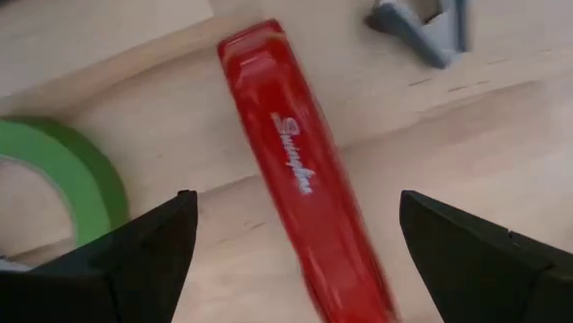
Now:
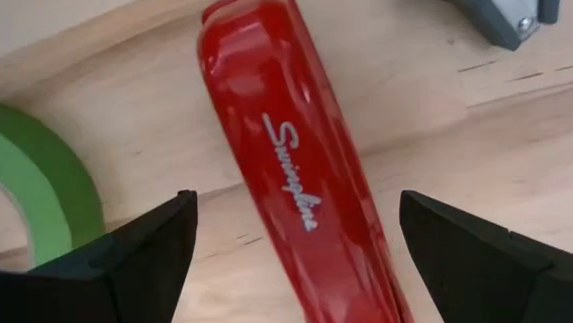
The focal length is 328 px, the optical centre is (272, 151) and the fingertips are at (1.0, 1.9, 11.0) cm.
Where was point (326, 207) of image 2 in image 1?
[319, 179]
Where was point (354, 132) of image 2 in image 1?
[334, 133]
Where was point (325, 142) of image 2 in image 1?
[315, 132]
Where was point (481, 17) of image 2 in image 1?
[420, 47]
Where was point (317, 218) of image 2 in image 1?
[312, 186]
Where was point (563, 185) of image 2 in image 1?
[491, 171]
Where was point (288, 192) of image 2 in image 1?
[290, 166]
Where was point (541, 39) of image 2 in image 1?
[461, 63]
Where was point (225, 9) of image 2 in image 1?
[242, 43]
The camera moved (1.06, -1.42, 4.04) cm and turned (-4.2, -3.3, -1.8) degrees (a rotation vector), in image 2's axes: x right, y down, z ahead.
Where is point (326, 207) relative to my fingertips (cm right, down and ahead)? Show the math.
In image 1: (319, 179)
Lens distortion: small
Without the rotation = (319, 179) rotated by (4.2, 3.3, 1.8) degrees = (338, 157)
Parallax in y = 157 − 207 = -50 px
Pixels from centre = 157 − 151 = 6 px
Depth = (focal length × move down − pixels from centre × move ahead) / parallax = (328 × (-1.42) − 6 × 4.04) / (-50) = (-465.76 − 24.24) / (-50) = -490 / (-50) = 9.8 cm
Right of the camera = (x − centre x) × depth / focal length = (326 − 272) × 9.8 / 328 = 1.6 cm
Down from the camera = (y − centre y) × depth / focal length = (207 − 151) × 9.8 / 328 = 1.7 cm
From the fingertips = (right, down, depth) − fingertips = (1.6, 1.7, 9.8) − (1.0, 1.9, 11.0) = (0.6, -0.2, -1.2) cm
Between the fingers? yes
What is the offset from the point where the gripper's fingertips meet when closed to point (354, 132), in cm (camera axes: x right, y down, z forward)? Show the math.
In image 1: (334, 133)
Lens distortion: small
Without the rotation = (334, 133) rotated by (4.2, 3.3, 1.8) degrees = (355, 111)
Parallax in y = 111 − 132 = -21 px
Pixels from centre = 111 − 151 = -40 px
Depth = (focal length × move down − pixels from centre × move ahead) / parallax = (328 × (-1.42) − (-40) × 4.04) / (-21) = (-465.76 − (-161.6)) / (-21) = -304.16 / (-21) = 14.5 cm
Right of the camera = (x − centre x) × depth / focal length = (354 − 272) × 14.5 / 328 = 3.6 cm
Down from the camera = (y − centre y) × depth / focal length = (132 − 151) × 14.5 / 328 = -0.8 cm
From the fingertips = (right, down, depth) − fingertips = (3.6, -0.8, 14.5) − (1.0, 1.9, 11.0) = (2.6, -2.7, 3.5) cm
Between the fingers? no
